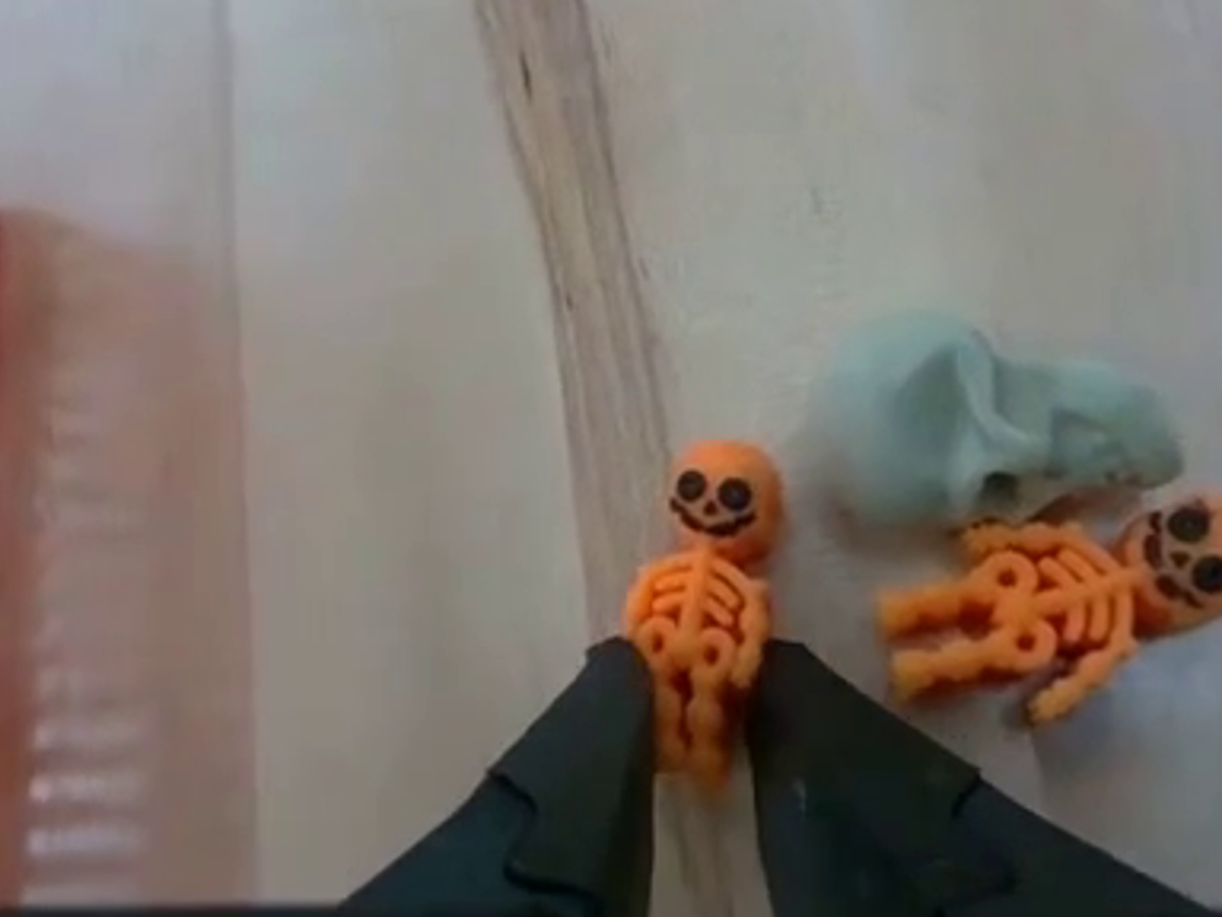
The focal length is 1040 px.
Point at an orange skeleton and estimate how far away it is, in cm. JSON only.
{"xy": [698, 612], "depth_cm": 10.4}
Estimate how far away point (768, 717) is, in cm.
9.4
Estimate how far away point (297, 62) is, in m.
0.145
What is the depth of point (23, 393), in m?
0.145
